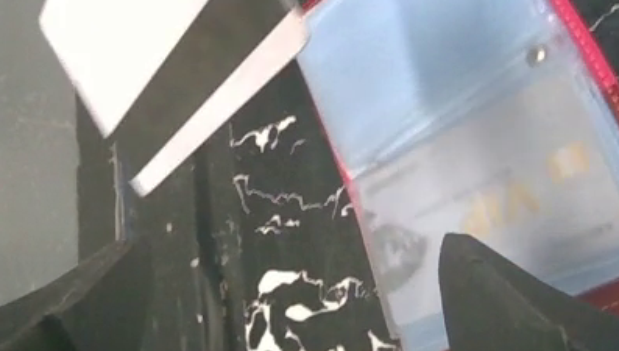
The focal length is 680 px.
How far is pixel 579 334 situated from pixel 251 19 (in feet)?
0.232

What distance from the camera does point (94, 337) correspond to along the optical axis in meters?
0.111

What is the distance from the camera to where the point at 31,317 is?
3.75 inches

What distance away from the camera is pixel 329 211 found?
0.271 meters

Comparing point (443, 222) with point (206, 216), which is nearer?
point (443, 222)

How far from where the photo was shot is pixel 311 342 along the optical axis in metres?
0.272

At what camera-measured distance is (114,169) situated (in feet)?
1.296

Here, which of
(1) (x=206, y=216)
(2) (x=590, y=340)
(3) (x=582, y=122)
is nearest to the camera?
(2) (x=590, y=340)

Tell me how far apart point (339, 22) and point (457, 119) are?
0.067 m

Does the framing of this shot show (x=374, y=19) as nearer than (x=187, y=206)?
Yes

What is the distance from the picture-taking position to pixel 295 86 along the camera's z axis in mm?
291

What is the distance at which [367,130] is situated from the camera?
9.78 inches

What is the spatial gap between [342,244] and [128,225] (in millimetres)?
165

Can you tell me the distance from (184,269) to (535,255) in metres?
0.197

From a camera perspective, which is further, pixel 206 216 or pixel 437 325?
pixel 206 216

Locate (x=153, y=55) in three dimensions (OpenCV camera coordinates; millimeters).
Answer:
(-32, -25, 137)

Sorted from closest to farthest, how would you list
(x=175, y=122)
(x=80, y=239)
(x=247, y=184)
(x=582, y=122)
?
(x=175, y=122) < (x=582, y=122) < (x=247, y=184) < (x=80, y=239)

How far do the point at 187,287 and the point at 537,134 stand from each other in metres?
0.202

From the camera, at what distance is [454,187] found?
0.721 ft

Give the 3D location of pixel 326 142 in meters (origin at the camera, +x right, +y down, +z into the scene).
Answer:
(0.007, -0.013, 0.275)

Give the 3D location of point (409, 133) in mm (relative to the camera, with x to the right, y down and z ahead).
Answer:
(34, -15, 235)

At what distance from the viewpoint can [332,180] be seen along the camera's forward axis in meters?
0.271

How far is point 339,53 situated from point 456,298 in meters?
0.150
